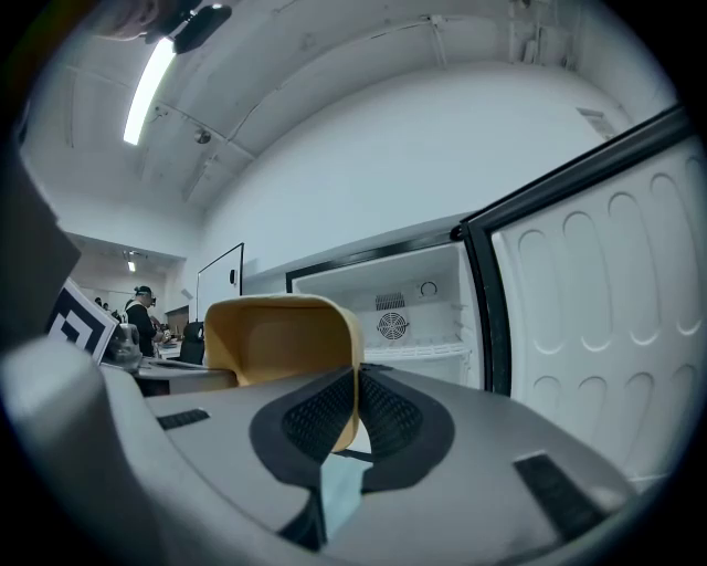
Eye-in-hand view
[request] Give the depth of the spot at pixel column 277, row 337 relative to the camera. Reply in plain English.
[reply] The camera sees the spot at pixel column 277, row 337 at a depth of 15 cm.
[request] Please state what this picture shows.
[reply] The picture shows a grey gripper holding a yellow, open-topped object near an open white refrigerator in a room with white walls.
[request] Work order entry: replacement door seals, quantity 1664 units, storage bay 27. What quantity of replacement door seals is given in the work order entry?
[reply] The quantity given is 1664 units.
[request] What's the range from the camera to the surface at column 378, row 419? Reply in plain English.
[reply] In camera coordinates, the surface at column 378, row 419 has a depth of 8 cm.
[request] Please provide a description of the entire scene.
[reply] A wide-angle view shows a grey gripper with dark fingers holding a yellow object, with an open white refrigerator behind it and its door to the right. On the left, a person in dark clothing and a cap stands in the background near a whiteboard. A bright tube light hangs from the white ceiling.
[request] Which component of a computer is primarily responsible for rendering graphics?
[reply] The graphics processing unit.
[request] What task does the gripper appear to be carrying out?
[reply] It appears to be handling a yellow container in front of an open refrigerator.
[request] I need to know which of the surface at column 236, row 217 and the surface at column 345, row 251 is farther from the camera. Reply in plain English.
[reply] Between the surface at column 236, row 217 and the surface at column 345, row 251, the object deeper in the scene is the surface at column 236, row 217.
